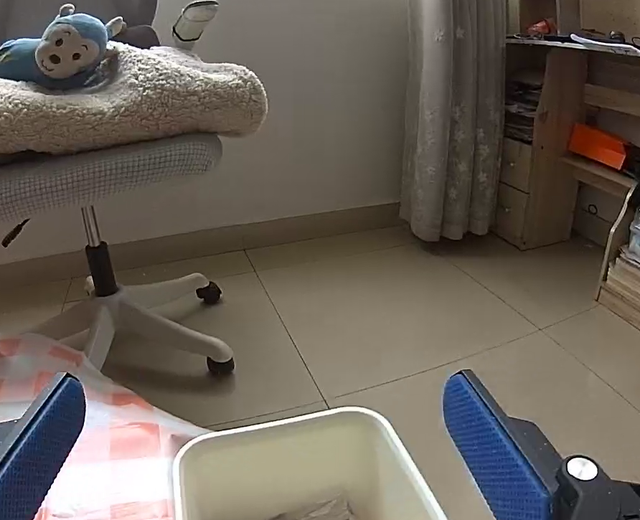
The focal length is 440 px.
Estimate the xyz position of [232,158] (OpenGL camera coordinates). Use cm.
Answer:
(-27.5, 32.4, -137.0)

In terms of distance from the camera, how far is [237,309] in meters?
1.14

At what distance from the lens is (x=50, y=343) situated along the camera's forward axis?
1.906ft

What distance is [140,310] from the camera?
87.8cm

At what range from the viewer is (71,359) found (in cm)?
55.8

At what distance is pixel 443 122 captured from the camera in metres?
1.25

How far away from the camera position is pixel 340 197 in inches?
61.22

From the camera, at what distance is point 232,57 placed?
4.073ft

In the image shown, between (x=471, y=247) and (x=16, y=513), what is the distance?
4.989 feet

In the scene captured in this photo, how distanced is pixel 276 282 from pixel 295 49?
0.74m

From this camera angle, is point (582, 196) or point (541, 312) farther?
point (582, 196)

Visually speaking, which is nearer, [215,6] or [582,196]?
[215,6]

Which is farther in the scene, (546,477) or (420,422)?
(420,422)

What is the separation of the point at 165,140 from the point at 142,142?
36mm

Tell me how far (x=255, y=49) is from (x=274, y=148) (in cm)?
33.3

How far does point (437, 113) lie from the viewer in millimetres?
1244

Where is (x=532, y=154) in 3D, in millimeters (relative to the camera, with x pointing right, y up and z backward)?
(703, 338, -1306)

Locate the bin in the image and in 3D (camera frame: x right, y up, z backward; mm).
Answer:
(410, 474), at (90, -201, -379)
